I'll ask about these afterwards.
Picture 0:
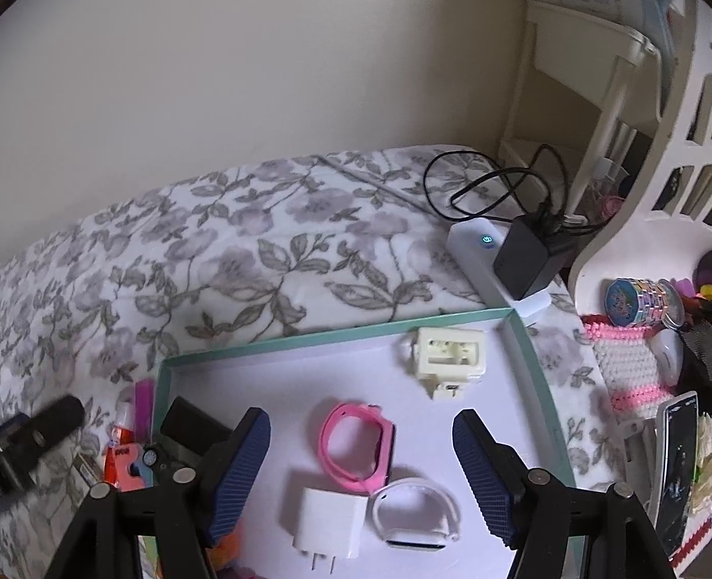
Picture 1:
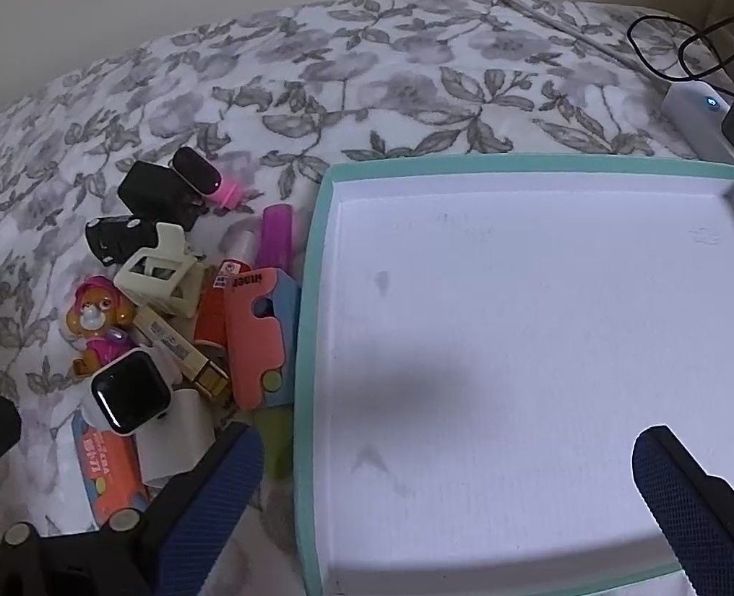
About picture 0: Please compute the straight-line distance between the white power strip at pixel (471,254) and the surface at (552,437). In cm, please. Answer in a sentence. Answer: That's roughly 17.3 cm.
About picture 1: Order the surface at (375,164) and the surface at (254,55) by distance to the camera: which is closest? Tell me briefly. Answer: The surface at (375,164).
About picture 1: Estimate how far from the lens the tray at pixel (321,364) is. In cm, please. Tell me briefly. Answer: Depth: 22.5 cm.
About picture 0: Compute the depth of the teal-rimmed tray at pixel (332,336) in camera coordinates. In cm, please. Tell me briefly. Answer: 23.2 cm or so.
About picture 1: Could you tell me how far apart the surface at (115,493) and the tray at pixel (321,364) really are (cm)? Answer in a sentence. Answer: It's about 13.8 cm.
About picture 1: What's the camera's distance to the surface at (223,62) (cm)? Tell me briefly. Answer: Looks like 39.9 cm.
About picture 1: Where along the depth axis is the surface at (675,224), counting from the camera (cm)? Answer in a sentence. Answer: It's 23.4 cm away.
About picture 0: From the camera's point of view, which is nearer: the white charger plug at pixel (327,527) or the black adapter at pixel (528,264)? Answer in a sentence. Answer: The white charger plug sits closer.
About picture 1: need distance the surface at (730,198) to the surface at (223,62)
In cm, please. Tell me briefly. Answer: Around 47.7 cm.
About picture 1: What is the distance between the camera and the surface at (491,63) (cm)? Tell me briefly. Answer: Depth: 33.5 cm.
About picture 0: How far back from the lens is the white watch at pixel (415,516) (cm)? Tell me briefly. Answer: 17.0 cm.
